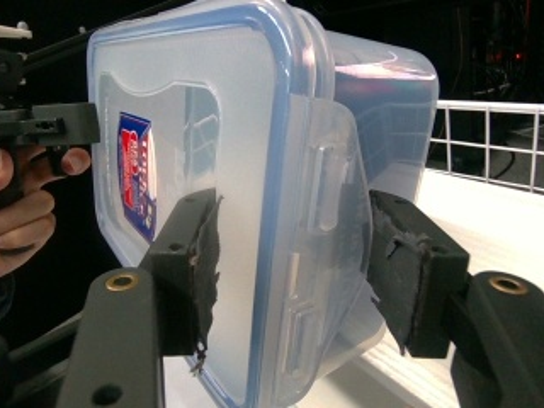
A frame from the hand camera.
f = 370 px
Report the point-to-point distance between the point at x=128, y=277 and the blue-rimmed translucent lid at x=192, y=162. ~7.6 cm
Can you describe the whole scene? A translucent plastic container is tipped on its side between two dark gripper fingers with worn, torn padding. A hand is next to some black equipment on the left, and a pale surface with a white wire grid is on the right. The background is mostly dark.
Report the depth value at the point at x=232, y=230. ~10.2 cm
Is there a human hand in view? Yes, part of a hand can be seen at the left edge.
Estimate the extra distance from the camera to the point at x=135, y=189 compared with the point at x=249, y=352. ~11.3 cm
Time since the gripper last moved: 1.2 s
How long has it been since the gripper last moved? 1.2 seconds
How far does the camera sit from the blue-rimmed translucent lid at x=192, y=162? ~13.7 cm
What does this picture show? Black gripper jaws are around the edge of a clear plastic food container with a blue-rimmed lid.
